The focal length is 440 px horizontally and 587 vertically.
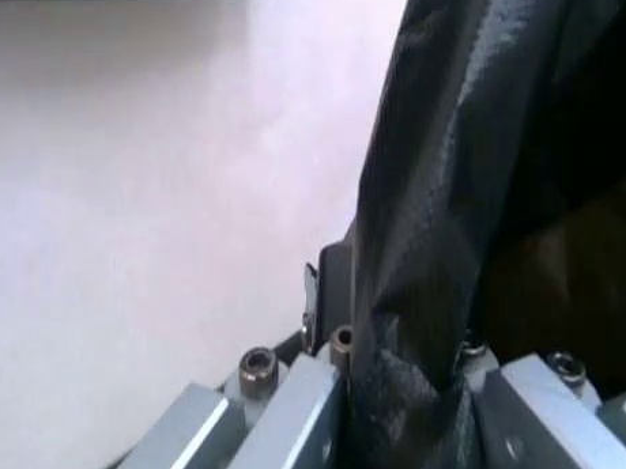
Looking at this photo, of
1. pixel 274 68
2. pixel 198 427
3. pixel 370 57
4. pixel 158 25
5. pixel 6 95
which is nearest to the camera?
pixel 198 427

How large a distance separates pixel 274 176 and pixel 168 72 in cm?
16.2

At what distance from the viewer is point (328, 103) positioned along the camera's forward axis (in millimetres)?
557

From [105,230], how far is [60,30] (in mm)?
130

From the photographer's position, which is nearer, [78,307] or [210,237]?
[78,307]

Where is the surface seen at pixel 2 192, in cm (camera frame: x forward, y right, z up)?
(34.2, -23.1, 2.4)

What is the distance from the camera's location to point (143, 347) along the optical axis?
1.547ft

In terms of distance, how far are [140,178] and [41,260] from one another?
95 mm

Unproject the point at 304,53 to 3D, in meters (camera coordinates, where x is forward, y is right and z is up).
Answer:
(0.508, -0.009, 0.156)

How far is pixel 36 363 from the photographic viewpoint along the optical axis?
396 mm

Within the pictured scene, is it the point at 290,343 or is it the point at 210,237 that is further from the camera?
the point at 290,343

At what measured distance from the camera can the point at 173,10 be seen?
15.75 inches

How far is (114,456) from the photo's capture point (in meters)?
0.483

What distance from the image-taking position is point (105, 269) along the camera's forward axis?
41.9 centimetres

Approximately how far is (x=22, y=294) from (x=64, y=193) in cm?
7.0

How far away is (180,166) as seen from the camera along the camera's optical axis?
0.443m

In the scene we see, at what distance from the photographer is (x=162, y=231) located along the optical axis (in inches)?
17.73
